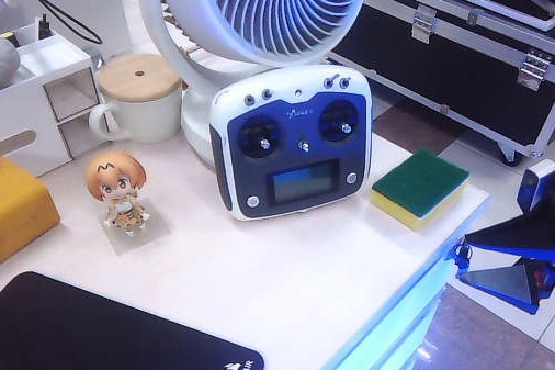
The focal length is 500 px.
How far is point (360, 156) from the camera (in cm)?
55.6
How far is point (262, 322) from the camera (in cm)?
48.2
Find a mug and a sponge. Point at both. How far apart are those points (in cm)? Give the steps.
Mug: pixel (149, 121), depth ≈ 63.8 cm
Sponge: pixel (426, 183), depth ≈ 58.1 cm
Difference in the image plane ≈ 34.9 cm
Depth difference = 63.8 − 58.1 = 5.7 cm
Total distance = √(difference in the image plane² + depth difference²) = √(34.9² + 5.7²) = 35.4 cm
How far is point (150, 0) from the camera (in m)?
0.525
